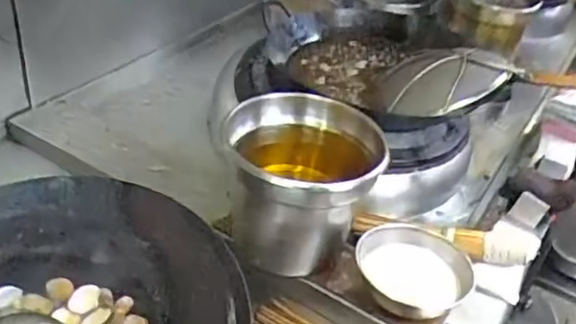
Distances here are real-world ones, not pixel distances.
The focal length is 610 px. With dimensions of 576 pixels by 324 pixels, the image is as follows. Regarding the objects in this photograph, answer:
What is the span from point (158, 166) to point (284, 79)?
312mm

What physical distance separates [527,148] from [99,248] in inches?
38.55

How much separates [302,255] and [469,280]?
25.8 cm

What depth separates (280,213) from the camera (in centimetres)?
89.2

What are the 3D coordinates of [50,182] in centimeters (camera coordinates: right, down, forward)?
(-30.6, 2.7, 79.6)

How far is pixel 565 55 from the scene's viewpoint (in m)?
2.013

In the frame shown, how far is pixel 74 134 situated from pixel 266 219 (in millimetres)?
497

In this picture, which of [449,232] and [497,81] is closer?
[449,232]

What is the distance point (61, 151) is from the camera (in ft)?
3.746

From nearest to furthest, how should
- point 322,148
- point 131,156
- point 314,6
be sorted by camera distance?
point 322,148 → point 131,156 → point 314,6

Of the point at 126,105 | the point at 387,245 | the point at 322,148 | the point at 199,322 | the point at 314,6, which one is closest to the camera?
the point at 199,322

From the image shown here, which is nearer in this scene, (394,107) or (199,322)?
(199,322)

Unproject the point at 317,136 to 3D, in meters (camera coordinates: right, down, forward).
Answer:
(0.048, -0.042, 1.010)

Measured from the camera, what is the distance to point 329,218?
873 millimetres

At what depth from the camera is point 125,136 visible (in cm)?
123.3

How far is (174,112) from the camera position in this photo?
136.6cm

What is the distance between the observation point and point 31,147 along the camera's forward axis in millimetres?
1191

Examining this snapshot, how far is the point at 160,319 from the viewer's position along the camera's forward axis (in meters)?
0.753

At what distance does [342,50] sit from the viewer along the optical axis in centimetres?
136.0

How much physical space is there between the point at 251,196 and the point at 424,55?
49.0cm

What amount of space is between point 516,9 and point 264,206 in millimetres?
1053

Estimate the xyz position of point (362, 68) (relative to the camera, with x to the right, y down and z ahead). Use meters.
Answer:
(0.157, -0.195, 1.288)

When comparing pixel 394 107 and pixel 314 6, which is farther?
pixel 314 6
